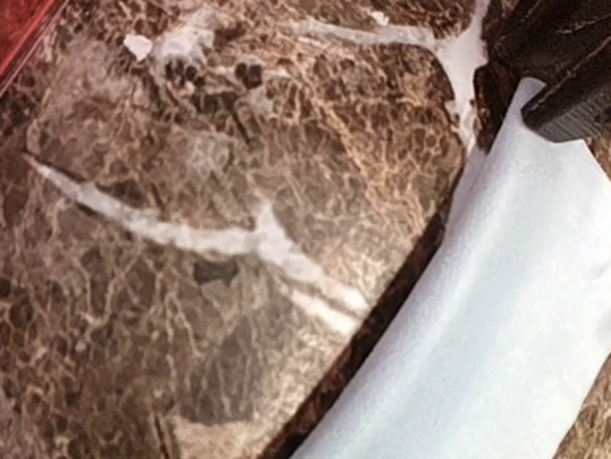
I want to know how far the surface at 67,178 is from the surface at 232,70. About 3.9 cm apart.
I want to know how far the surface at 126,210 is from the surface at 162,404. About 3.6 cm apart.
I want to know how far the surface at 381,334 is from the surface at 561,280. About 5.2 cm apart.
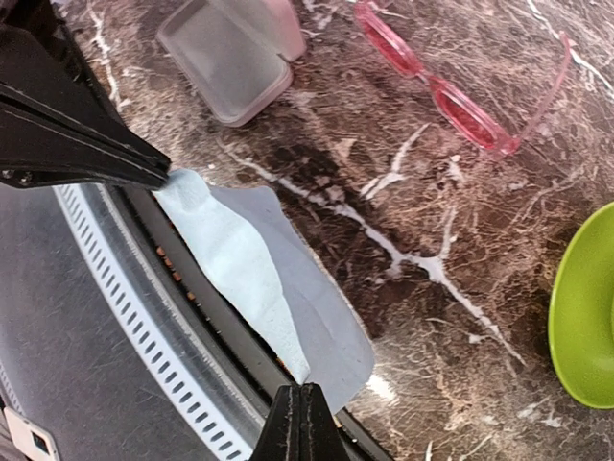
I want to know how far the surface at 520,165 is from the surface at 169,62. About 32.3 cm apart.
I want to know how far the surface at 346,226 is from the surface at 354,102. About 9.2 cm apart.
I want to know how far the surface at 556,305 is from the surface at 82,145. About 26.0 cm apart.
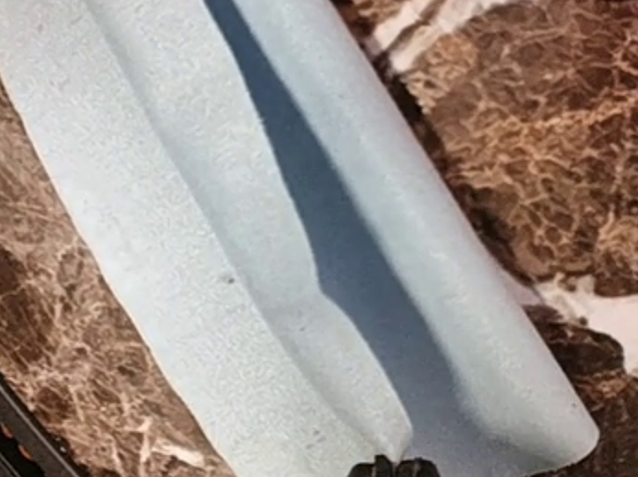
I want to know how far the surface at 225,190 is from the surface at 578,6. About 7.0 cm apart.
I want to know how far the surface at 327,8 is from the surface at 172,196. About 4.5 cm apart.
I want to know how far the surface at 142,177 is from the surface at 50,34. About 3.6 cm apart.
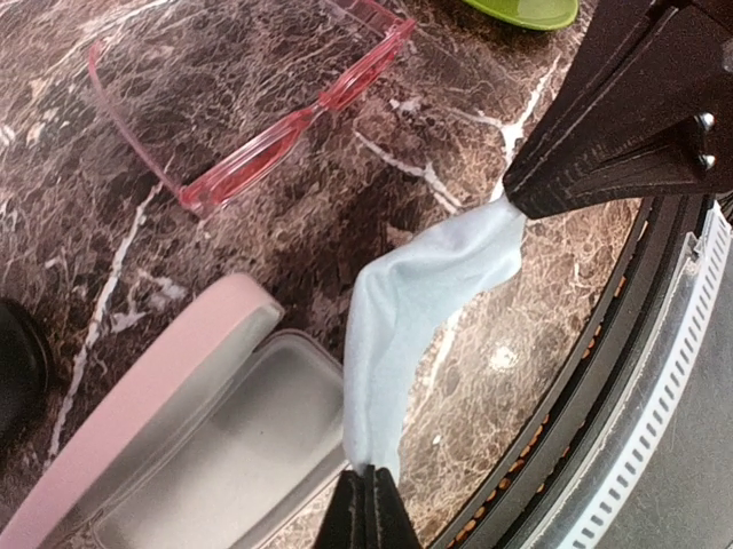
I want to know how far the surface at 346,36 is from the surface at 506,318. About 19.1 cm apart.
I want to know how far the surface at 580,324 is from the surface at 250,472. About 20.6 cm apart.
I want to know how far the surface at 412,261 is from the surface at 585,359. About 16.6 cm apart.
